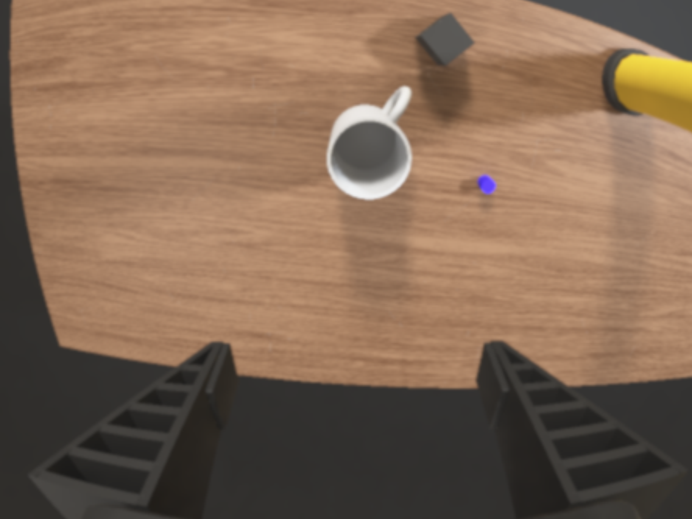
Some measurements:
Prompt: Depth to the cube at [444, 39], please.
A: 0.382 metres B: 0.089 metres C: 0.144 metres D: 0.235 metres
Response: A

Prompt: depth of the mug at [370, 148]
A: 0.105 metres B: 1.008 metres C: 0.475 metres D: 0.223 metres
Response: C

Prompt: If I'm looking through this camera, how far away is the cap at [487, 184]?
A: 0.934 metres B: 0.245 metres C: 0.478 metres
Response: C

